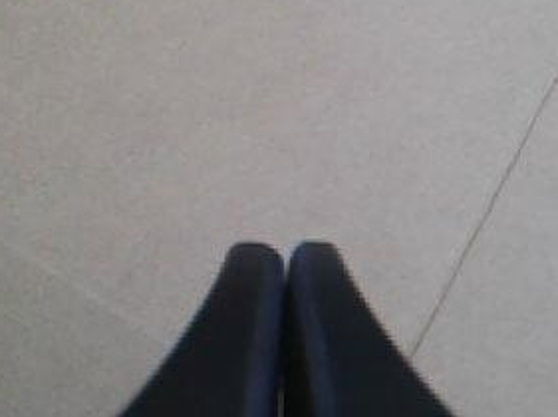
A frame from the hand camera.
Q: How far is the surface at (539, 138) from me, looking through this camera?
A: It's roughly 10.8in from the lens.
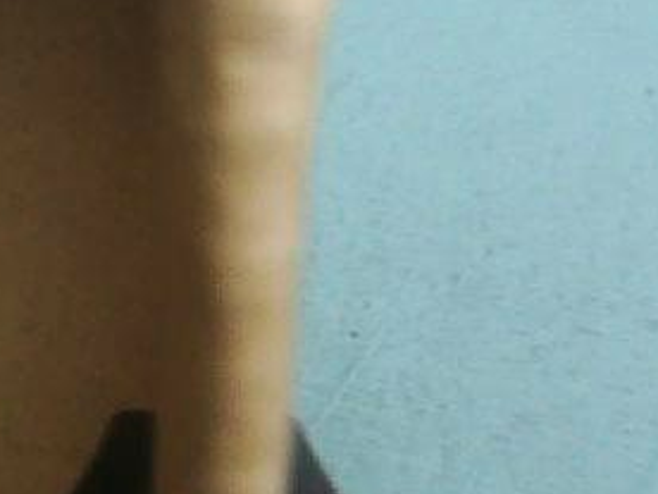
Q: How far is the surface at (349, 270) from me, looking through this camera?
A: It's roughly 13.5in from the lens.
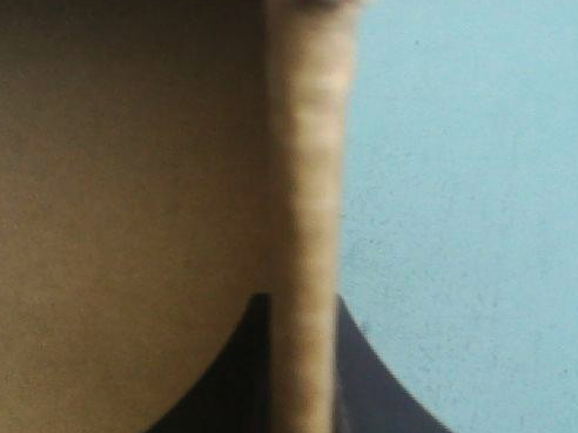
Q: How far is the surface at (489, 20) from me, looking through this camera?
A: It's roughly 17.3in from the lens.
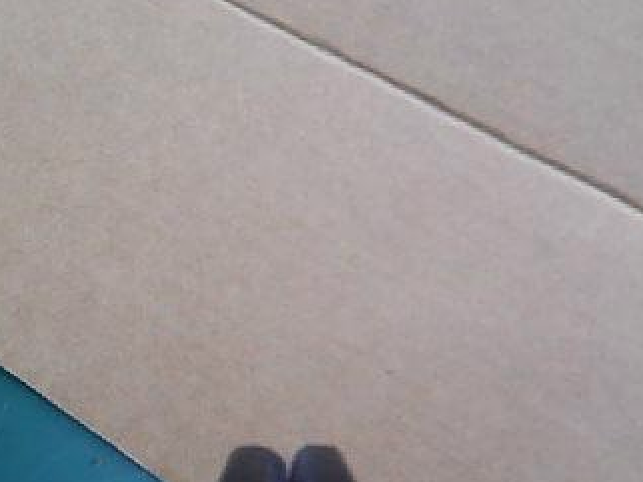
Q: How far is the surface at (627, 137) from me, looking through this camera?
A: It's roughly 8.7in from the lens.
